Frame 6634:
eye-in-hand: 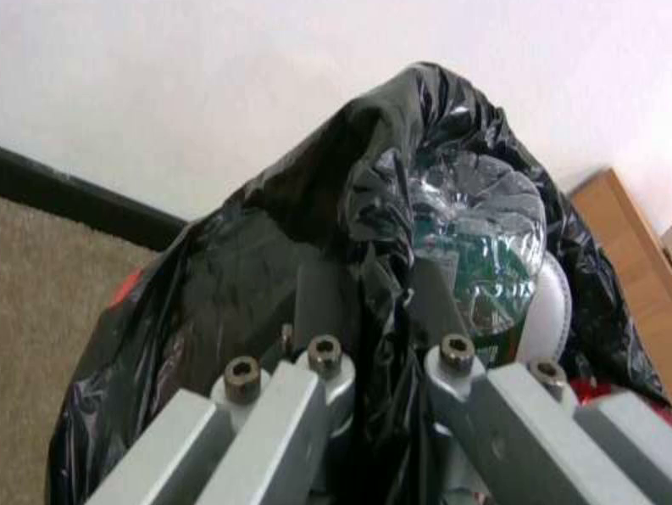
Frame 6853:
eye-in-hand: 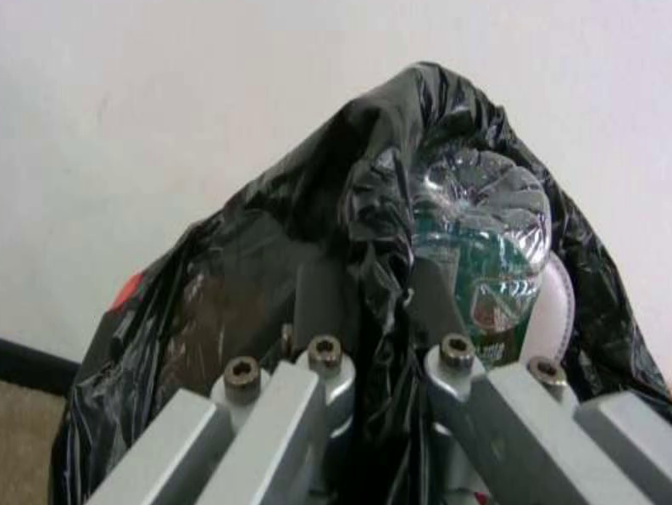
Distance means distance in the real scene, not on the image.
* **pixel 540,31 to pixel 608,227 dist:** 26.4 cm
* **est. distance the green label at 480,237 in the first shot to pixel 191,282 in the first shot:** 10.3 cm
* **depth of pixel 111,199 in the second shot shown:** 41.8 cm
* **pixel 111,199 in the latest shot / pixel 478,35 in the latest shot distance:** 38.6 cm
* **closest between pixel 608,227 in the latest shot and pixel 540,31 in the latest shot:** Pixel 540,31 in the latest shot
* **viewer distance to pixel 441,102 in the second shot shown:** 14.6 cm
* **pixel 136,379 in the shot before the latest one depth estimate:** 13.4 cm
